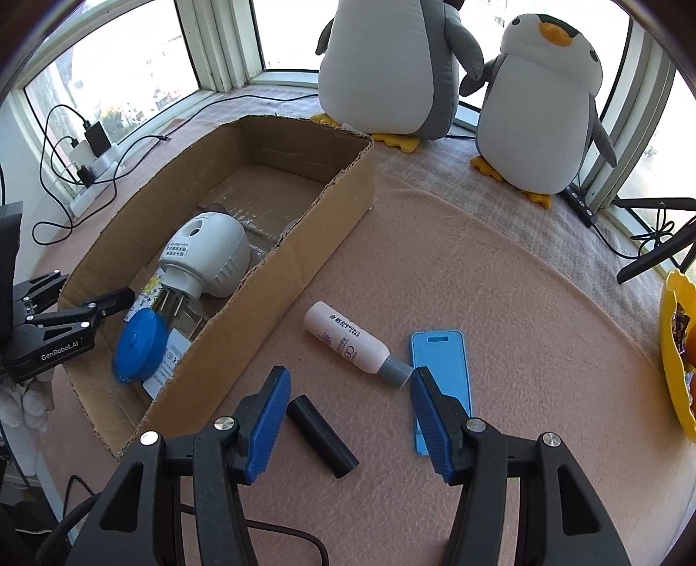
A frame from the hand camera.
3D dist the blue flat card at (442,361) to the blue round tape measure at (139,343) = 0.191 m
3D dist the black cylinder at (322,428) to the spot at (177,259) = 0.131 m
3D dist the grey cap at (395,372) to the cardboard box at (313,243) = 0.089 m
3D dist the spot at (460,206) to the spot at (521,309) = 0.111 m
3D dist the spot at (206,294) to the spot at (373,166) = 0.156 m
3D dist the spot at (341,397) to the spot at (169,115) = 0.640 m
